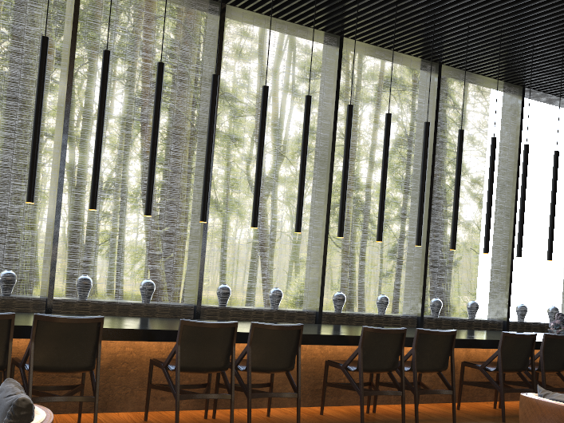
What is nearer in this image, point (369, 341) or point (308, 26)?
point (369, 341)

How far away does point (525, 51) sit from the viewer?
8.23 metres

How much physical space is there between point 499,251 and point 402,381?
13.4 ft

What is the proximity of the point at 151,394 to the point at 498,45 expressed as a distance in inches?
215

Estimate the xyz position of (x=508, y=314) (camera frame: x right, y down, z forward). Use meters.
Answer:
(3.01, 1.37, 9.44)

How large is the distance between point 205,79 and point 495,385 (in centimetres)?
425

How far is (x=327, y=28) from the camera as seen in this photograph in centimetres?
800

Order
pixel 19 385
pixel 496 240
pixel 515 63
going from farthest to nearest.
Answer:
pixel 496 240
pixel 515 63
pixel 19 385

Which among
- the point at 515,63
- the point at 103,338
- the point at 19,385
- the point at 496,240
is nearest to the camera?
the point at 19,385

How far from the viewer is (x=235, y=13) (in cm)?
757

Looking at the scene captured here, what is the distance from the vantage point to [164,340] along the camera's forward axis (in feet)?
17.6

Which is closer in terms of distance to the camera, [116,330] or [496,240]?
[116,330]

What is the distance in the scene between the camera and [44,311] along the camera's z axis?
6450 mm

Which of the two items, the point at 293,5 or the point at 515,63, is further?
the point at 515,63

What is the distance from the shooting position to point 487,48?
8282mm

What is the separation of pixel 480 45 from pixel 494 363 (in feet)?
11.8

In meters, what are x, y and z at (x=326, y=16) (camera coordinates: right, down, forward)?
(0.47, -2.08, 7.65)

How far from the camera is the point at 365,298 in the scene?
27.3 ft

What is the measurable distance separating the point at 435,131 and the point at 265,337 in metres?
4.54

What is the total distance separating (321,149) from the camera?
8074mm

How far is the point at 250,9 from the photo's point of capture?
7.56m

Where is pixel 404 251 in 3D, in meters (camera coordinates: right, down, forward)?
(1.50, 0.48, 8.65)

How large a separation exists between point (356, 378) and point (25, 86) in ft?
49.8
